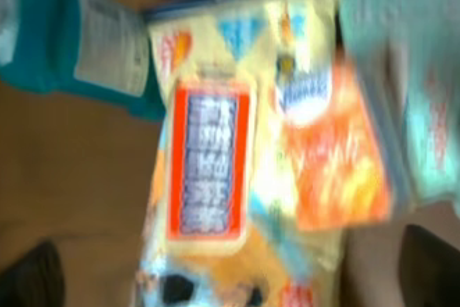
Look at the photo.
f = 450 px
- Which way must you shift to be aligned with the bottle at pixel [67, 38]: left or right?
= left
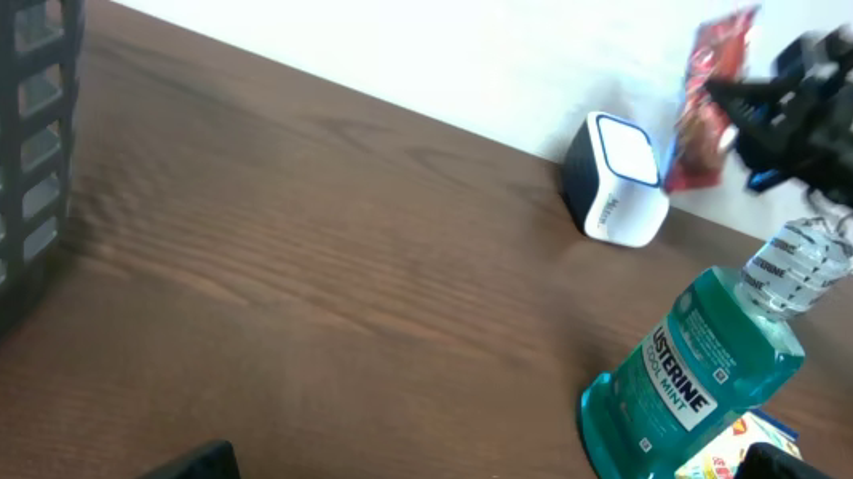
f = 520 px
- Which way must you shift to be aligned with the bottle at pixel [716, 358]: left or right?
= right
